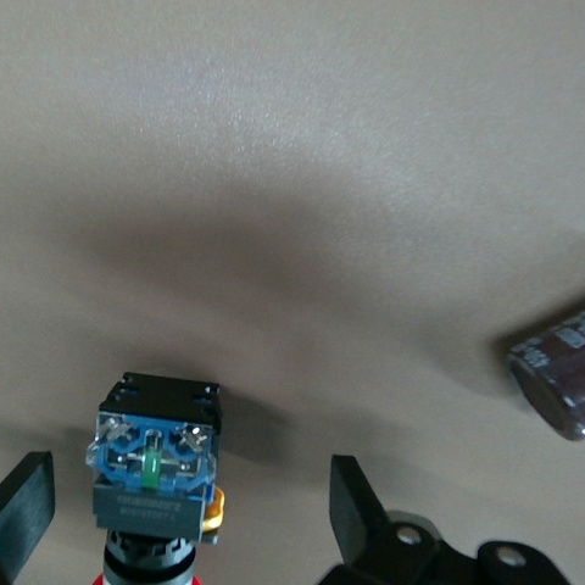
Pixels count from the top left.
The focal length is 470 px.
The dark maroon cylinder at (561, 368) sits 115 millimetres from the gripper's fingertips.
